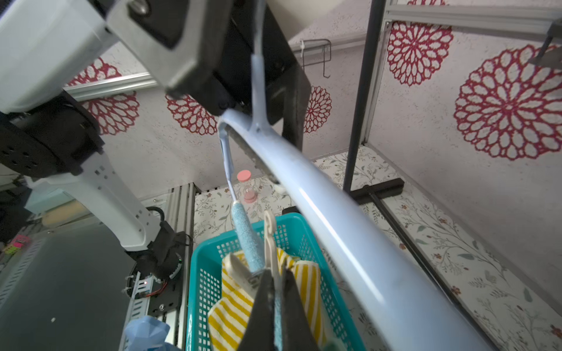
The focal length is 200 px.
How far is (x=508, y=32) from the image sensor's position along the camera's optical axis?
0.375 metres

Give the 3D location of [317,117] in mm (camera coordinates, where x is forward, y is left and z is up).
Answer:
(762, -151, 197)

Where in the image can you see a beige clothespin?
(269, 234)

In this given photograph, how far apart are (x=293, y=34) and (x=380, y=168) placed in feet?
2.251

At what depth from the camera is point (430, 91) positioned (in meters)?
0.544

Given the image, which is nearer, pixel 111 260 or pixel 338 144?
pixel 111 260

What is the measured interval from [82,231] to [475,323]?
3.477 feet

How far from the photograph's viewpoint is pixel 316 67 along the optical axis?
2.100ft

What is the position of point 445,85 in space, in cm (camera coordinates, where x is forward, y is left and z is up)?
(50.4, -43.1, 20.7)

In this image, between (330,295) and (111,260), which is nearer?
(330,295)

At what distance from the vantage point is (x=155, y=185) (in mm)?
726

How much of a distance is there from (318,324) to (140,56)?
0.392 meters

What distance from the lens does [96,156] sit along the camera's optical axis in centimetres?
30.6

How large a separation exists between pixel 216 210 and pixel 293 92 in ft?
1.982

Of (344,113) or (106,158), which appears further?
(344,113)

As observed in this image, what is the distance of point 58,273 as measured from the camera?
54.8 cm

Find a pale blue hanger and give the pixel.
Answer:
(350, 218)

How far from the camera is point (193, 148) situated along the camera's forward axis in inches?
27.04

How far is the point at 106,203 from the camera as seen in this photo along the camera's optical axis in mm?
325
